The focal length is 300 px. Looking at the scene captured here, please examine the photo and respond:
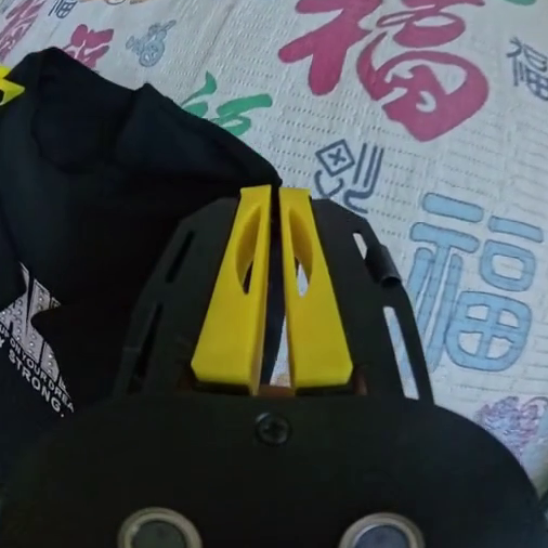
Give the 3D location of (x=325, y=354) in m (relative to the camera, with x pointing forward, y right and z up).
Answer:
(0.068, 0.011, -0.019)

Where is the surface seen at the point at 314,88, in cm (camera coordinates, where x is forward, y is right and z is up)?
(24.2, 3.8, 16.9)

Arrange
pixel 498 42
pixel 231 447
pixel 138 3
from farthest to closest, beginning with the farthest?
pixel 138 3 > pixel 498 42 > pixel 231 447

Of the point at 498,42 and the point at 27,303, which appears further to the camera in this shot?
the point at 27,303

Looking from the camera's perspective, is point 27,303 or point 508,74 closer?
point 508,74

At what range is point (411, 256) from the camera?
0.24 metres

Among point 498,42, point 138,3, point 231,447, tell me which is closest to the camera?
point 231,447

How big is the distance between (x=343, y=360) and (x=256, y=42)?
1.023ft

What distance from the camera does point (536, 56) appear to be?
0.651ft

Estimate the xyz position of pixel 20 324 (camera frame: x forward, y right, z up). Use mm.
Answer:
(320, -325, -87)

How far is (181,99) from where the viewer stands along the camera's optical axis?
0.27 m

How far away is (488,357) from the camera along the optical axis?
23.7 cm

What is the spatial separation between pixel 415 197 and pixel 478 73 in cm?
15.4

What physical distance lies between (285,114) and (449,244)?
0.19 metres

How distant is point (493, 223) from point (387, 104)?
0.15 metres

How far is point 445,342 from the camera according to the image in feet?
0.79

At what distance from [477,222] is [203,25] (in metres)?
0.35

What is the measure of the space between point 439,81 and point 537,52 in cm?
15.5

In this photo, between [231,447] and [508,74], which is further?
[508,74]

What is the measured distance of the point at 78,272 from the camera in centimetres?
29.2

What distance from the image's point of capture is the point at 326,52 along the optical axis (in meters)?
0.24

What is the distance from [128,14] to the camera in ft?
0.91

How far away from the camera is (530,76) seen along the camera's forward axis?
204 mm
